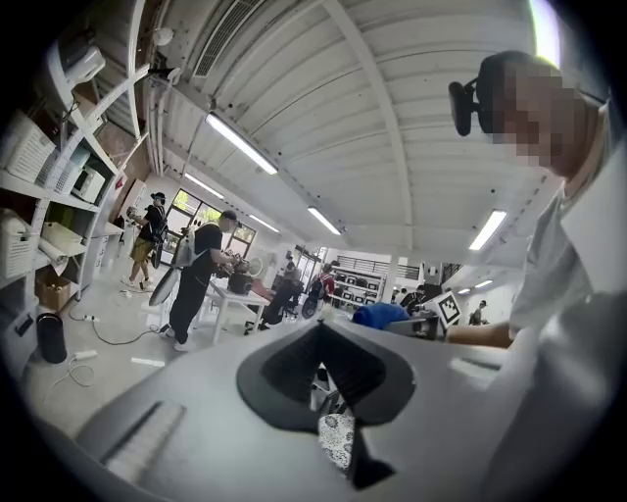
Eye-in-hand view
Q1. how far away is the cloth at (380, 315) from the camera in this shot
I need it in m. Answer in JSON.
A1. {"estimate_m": 0.280}

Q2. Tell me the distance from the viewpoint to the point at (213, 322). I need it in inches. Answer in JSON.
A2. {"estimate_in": 77.4}

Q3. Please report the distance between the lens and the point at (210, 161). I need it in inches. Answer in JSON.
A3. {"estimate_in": 100.7}

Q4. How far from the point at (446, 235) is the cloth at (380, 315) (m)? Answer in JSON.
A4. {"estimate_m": 3.469}

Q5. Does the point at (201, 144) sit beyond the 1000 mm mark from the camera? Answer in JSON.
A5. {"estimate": true}

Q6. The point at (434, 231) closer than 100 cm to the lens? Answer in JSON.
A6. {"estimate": false}

